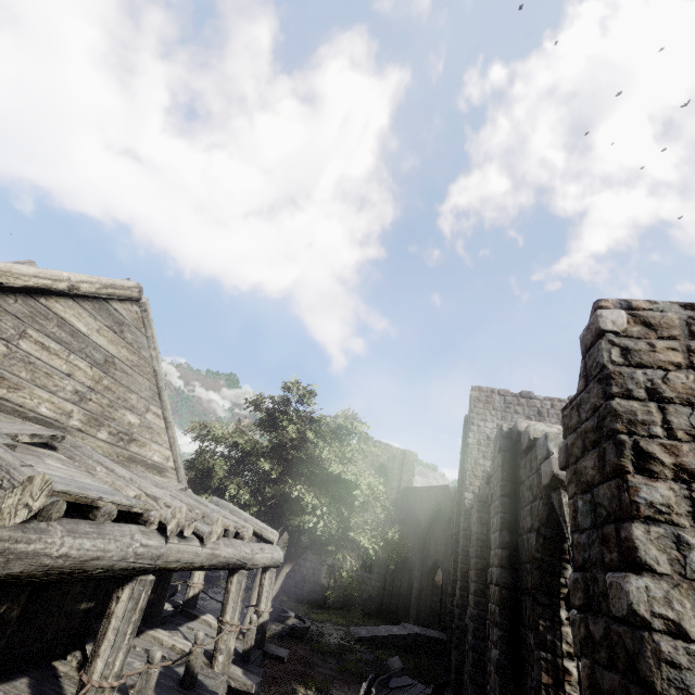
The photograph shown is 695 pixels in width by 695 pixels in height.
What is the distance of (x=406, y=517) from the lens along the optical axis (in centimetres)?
3036

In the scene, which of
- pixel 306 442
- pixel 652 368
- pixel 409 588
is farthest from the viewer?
pixel 409 588

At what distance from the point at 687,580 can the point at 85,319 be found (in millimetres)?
8026

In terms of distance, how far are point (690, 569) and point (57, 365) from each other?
7900 millimetres

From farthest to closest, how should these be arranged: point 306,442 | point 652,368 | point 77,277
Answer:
point 306,442 → point 77,277 → point 652,368

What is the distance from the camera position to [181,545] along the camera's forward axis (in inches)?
218

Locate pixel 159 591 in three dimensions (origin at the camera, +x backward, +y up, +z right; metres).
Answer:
(-8.37, -5.87, -4.54)

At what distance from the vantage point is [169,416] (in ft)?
27.2

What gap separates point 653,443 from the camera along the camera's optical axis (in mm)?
2824

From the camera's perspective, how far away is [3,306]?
4.86 m

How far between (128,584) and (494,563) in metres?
6.85

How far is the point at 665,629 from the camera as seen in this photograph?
225cm

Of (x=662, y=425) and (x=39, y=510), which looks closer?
(x=662, y=425)

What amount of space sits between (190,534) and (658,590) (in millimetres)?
6398

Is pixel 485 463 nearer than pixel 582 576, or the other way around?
pixel 582 576

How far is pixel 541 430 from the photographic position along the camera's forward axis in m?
6.71

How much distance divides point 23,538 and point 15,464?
652mm

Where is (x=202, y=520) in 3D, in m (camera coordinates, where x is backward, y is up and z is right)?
(-6.48, -3.23, -2.71)

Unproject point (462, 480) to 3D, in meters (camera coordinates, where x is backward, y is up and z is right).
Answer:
(-21.20, -8.12, 6.99)

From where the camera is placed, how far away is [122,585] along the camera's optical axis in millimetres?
4469

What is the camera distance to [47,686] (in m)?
5.11

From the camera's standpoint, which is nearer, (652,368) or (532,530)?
(652,368)

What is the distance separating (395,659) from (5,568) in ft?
48.3
